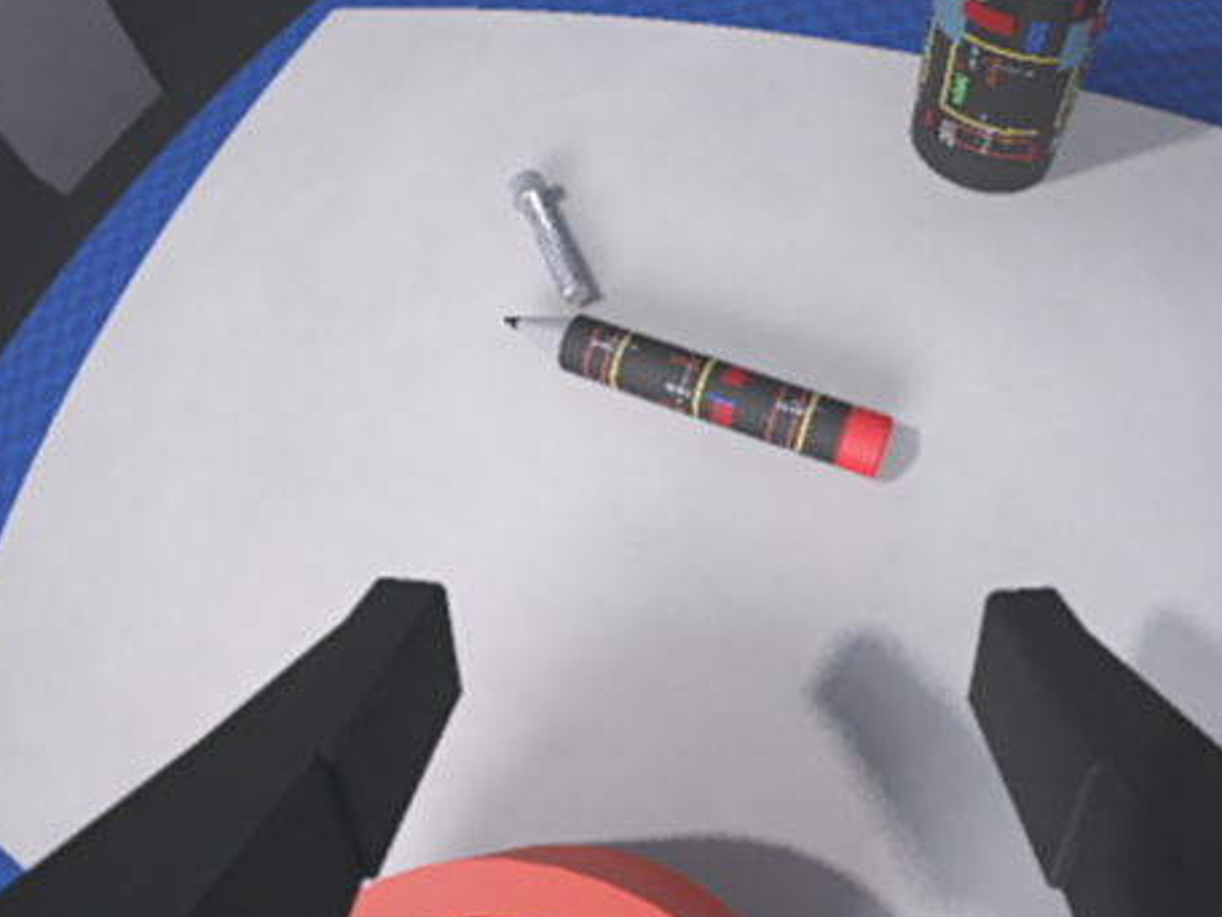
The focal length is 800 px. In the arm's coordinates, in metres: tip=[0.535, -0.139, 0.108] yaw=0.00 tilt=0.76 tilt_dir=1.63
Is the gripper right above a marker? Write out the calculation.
Marker: pixel (714, 390)
Going straight down, the gripper lands at: (737, 717)
Error right in the picture ~ -0.006 m
Error up in the picture ~ 0.076 m
Picture right, in the arm's axes = (cos(yaw), sin(yaw)) = (cos(0.00), sin(0.00)) = (1.000, 0.000)
Picture up, in the arm's axes = (-sin(yaw), cos(yaw)) = (0.000, 1.000)
Move = error right * picture right + error up * picture up = -0.006 * (1.000, 0.000) + 0.076 * (0.000, 1.000) = (-0.006, 0.076) m
Goal = tip + move = (0.535, -0.139) + (-0.006, 0.076) = (0.529, -0.063) m
Length of the move = sqrt((-0.006)**2 + 0.076**2) = 0.076 m
Lined up (within 0.02 m)? 0.076 >= 0.02, so no
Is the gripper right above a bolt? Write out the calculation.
Bolt: pixel (548, 234)
Going straight down, the gripper lands at: (737, 717)
Error right in the picture ~ -0.057 m
Error up in the picture ~ 0.132 m
Picture right, in the arm's axes = (cos(yaw), sin(yaw)) = (cos(0.00), sin(0.00)) = (1.000, 0.000)
Picture up, in the arm's axes = (-sin(yaw), cos(yaw)) = (0.000, 1.000)
Move = error right * picture right + error up * picture up = -0.057 * (1.000, 0.000) + 0.132 * (0.000, 1.000) = (-0.057, 0.132) m
Goal = tip + move = (0.535, -0.139) + (-0.057, 0.132) = (0.478, -0.007) m
Length of the move = sqrt((-0.057)**2 + 0.132**2) = 0.144 m
Lined up (within 0.02 m)? 0.144 >= 0.02, so no
